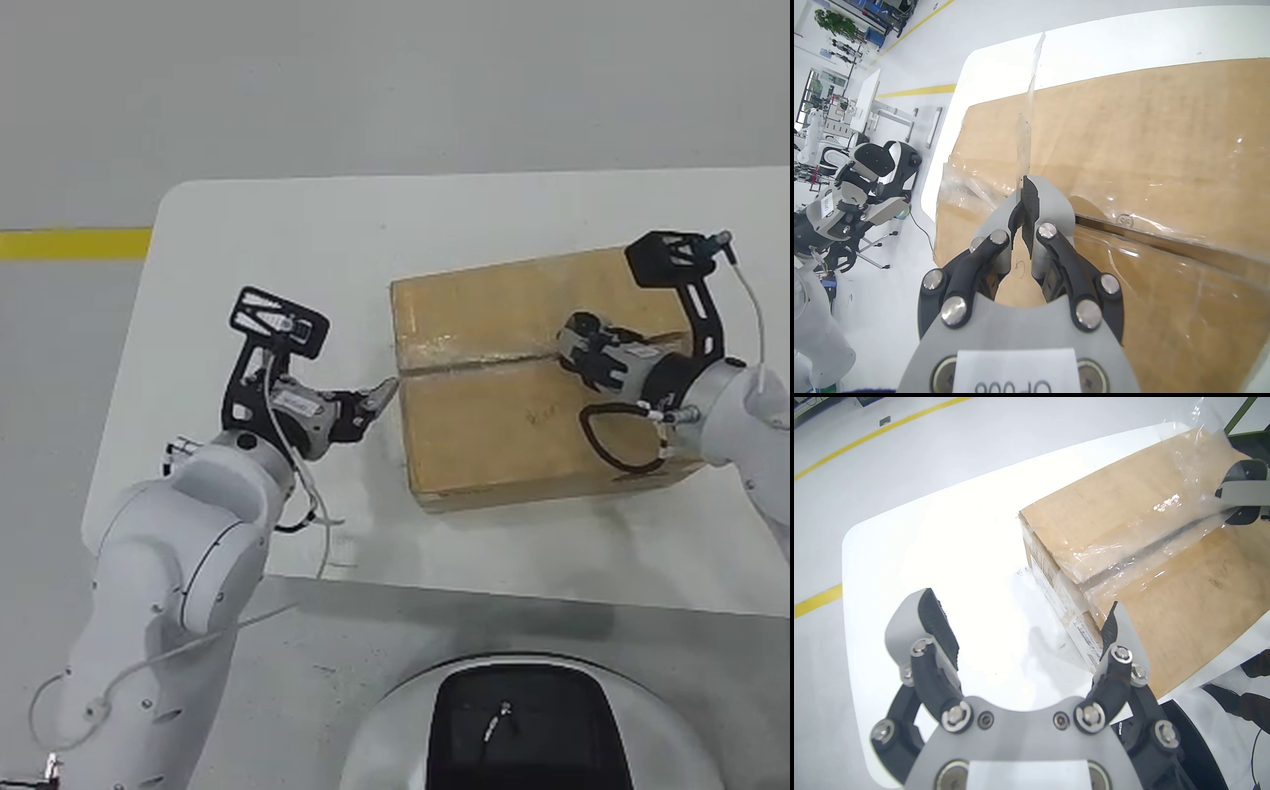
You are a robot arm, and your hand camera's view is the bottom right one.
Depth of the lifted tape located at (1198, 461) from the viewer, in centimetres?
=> 20.8
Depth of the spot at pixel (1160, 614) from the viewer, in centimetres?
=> 16.8
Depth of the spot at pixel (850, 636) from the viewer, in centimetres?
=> 35.8
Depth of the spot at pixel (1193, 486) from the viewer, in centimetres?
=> 19.9
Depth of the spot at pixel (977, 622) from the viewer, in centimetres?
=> 34.9
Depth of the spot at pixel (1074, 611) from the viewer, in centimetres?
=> 20.7
